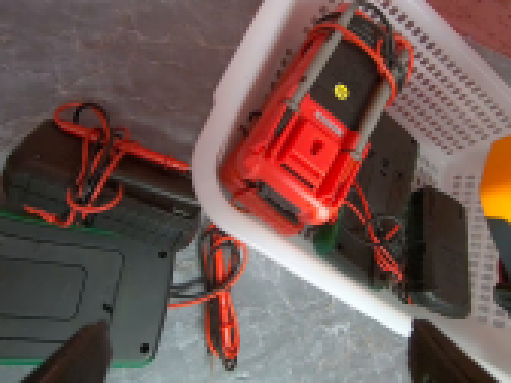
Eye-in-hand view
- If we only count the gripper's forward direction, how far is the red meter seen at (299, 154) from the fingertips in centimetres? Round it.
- It's 13cm.
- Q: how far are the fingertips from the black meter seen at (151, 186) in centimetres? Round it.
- 13cm from the fingertips.
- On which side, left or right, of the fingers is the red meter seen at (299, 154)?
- Right, judging by the image.
